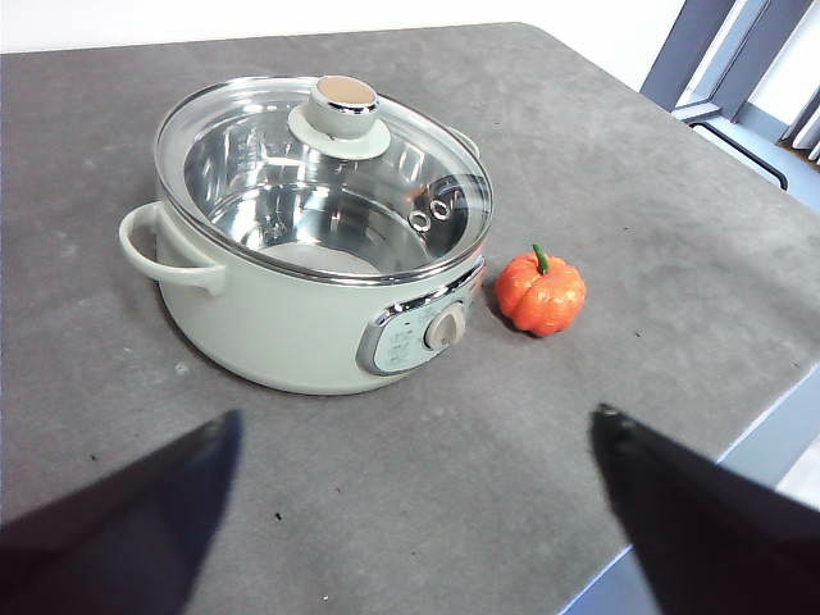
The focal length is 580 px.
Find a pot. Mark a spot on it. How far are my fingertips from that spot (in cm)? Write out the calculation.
Where the fingertips would meet: at (418, 425), depth ≈ 13.3 cm
Pot: at (294, 315), depth ≈ 36.3 cm
Forward = object depth - fingertip depth = 36.3 - 13.3 = 23.0 cm
Right of the fingertips ≈ -7.8 cm
Down from the fingertips ≈ -2.2 cm
Total distance = sqrt(forward^2 + right^2 + down^2) = sqrt(23.0^2 + (-7.8)^2 + (-2.2)^2) = 24.4 cm
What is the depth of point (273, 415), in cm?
42.8
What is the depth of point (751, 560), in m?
0.081
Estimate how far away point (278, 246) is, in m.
0.534
